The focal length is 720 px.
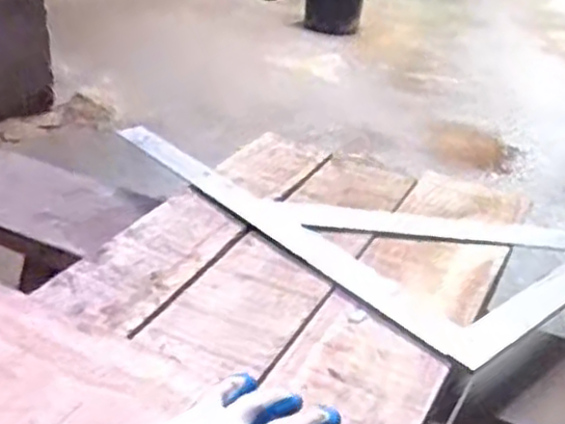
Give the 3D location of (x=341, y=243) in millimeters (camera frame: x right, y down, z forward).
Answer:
(65, 35, 796)

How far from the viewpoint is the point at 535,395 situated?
65.8 cm

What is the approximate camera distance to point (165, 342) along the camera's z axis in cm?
65.5

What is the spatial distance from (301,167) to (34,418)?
1.678 ft

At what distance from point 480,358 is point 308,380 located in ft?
0.53

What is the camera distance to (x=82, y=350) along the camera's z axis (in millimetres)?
589

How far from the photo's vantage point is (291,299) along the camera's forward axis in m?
0.71

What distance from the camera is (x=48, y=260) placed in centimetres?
87.3

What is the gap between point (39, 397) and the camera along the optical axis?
0.54 metres

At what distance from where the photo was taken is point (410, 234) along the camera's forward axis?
834 mm

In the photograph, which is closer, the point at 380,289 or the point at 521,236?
the point at 380,289

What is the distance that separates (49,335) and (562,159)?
203.0 cm

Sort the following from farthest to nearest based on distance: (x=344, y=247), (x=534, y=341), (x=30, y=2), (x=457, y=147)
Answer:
(x=457, y=147) → (x=30, y=2) → (x=344, y=247) → (x=534, y=341)

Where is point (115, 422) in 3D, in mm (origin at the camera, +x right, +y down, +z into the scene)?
(-117, 147, 512)

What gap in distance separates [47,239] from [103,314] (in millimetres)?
194

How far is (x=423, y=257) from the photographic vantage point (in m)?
0.79

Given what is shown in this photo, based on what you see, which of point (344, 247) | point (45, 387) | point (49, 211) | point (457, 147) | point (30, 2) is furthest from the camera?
point (457, 147)

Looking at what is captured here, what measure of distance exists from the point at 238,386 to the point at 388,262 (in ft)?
0.99

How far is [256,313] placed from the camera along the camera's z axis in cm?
69.1

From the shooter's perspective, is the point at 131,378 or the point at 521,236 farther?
the point at 521,236

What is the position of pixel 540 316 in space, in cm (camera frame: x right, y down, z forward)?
(25.7, 10.4, 70.6)

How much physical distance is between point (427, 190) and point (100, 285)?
42.6 centimetres

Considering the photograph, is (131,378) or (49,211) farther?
(49,211)
